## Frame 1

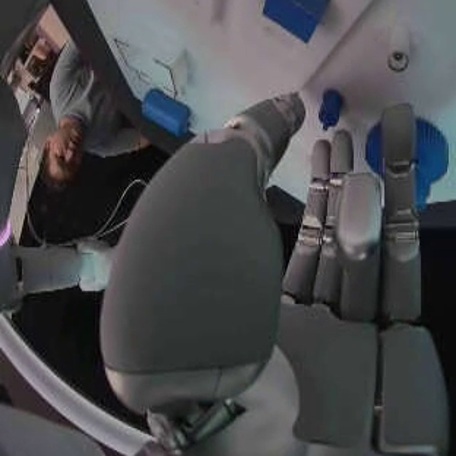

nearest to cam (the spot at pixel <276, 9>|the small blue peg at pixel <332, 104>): The spot at pixel <276, 9>
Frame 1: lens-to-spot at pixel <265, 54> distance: 9.9cm
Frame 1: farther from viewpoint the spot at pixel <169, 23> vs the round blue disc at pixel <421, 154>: The spot at pixel <169, 23>
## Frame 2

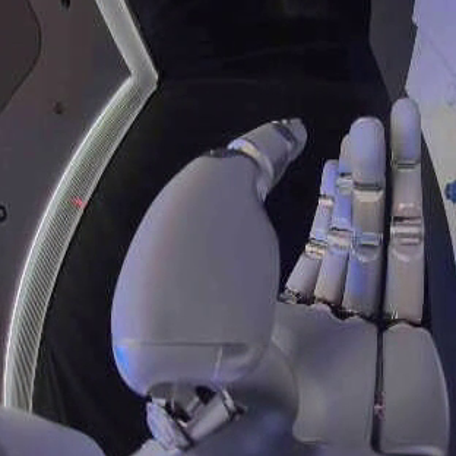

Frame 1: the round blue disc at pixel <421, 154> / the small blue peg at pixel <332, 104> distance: 6.3cm
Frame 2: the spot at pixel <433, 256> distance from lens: 19.0cm
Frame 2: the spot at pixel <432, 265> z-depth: 19.4cm
